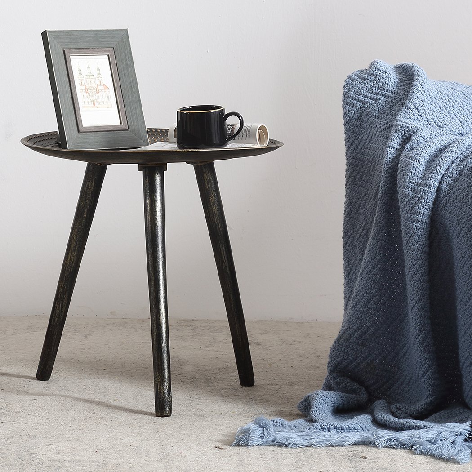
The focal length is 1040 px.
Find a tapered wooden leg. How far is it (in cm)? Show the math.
Position in the image: (158, 286)
Edges: (152, 166), (163, 415)
Size in the image = √((163 - 152)² + (415 - 166)²) = 249 px
Actual size ≈ 42.8 cm
Distance = focal length · actual size / size in the image = 1040 · 42.8 / 249 = 178.8 cm
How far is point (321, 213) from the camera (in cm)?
235.8
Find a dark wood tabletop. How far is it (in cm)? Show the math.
Position in the image: (142, 154)
Edges: (21, 141), (280, 147)
Size in the image = √((280 - 21)² + (147 - 141)²) = 259 px
Actual size ≈ 43.5 cm
Distance = focal length · actual size / size in the image = 1040 · 43.5 / 259 = 174.7 cm
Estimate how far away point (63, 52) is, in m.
1.79
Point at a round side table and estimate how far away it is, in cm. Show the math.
Position in the image: (153, 246)
Edges: (132, 149), (170, 413)
Size in the image = √((170 - 132)² + (413 - 149)²) = 267 px
Actual size ≈ 48.8 cm
Distance = focal length · actual size / size in the image = 1040 · 48.8 / 267 = 190.1 cm
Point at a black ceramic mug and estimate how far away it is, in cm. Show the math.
Position in the image: (204, 126)
Edges: (177, 129), (243, 122)
Size in the image = √((243 - 177)² + (129 - 122)²) = 66 px
Actual size ≈ 11.6 cm
Distance = focal length · actual size / size in the image = 1040 · 11.6 / 66 = 182.8 cm
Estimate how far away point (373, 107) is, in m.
1.82
